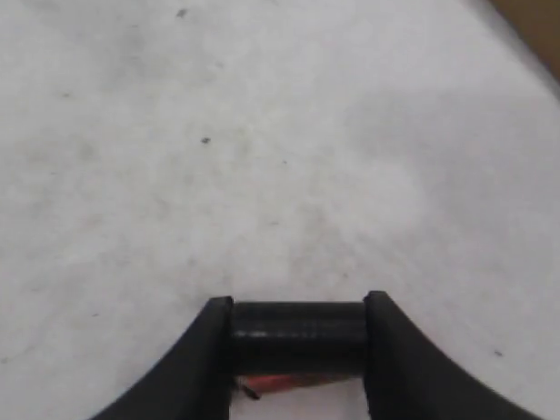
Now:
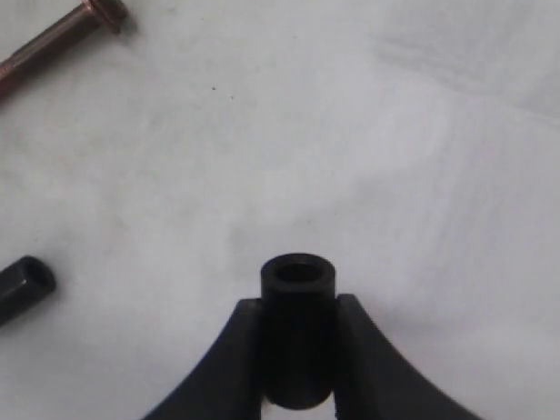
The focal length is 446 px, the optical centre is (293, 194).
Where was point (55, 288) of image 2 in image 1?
out of view
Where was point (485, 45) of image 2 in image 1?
out of view
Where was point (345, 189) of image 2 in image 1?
out of view
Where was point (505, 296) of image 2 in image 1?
out of view
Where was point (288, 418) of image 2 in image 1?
out of view
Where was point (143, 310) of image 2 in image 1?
out of view
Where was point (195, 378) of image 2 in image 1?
on the gripper
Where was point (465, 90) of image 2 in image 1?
out of view
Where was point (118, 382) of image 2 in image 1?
out of view
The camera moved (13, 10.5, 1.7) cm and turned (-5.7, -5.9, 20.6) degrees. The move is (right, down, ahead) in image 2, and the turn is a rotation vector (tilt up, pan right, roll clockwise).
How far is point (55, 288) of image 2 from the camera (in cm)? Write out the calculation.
Match in image 1: out of view, so can't triangulate
Depth by eye ≈ 17.4 cm
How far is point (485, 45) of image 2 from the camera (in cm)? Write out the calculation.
Match in image 1: out of view, so can't triangulate
Depth by eye ≈ 17.4 cm
